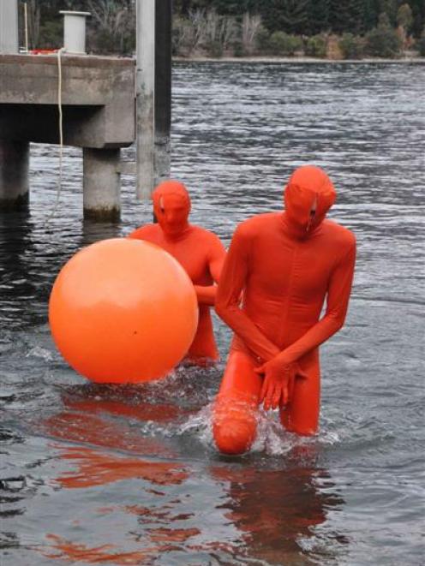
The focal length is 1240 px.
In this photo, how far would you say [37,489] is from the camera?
798 cm

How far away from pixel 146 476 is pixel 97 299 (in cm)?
156

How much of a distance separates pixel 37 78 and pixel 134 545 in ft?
31.7

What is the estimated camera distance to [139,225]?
60.7 feet

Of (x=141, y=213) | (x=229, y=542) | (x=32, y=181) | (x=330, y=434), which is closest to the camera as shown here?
(x=229, y=542)

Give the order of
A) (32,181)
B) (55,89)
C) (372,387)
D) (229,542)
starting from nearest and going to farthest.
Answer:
1. (229,542)
2. (372,387)
3. (55,89)
4. (32,181)

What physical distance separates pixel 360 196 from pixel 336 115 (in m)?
22.7

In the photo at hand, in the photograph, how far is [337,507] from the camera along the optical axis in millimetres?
7809

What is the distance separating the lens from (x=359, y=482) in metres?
8.29

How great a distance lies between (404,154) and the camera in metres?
31.0

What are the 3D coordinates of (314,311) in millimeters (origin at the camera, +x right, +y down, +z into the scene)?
(683, 190, 8312)

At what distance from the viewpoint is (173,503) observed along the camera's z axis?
781cm

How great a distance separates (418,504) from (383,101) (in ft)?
156

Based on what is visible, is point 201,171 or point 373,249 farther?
point 201,171

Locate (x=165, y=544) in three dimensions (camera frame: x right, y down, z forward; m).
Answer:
(-0.27, 1.52, 7.18)

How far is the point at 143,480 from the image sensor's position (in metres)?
8.16

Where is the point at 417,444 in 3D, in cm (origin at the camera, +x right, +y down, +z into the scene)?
(151, 119, 910)

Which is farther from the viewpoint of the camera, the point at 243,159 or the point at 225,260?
the point at 243,159

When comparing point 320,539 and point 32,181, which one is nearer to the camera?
point 320,539

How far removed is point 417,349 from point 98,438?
13.8 ft

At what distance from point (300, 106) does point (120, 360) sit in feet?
135

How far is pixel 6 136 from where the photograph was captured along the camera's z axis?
734 inches

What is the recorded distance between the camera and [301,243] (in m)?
8.03
